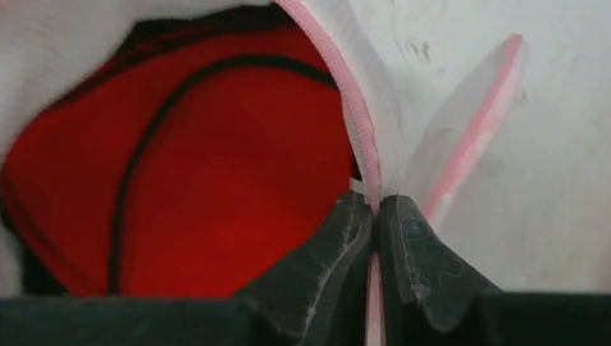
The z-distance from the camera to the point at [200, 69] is 18 cm.
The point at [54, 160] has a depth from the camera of 18 cm.
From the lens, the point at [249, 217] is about 19 cm away.
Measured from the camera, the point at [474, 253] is 37 cm away.
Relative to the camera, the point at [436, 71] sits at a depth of 39 cm.
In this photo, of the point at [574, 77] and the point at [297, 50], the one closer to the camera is the point at [297, 50].
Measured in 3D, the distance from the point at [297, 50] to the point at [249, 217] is 6 cm.
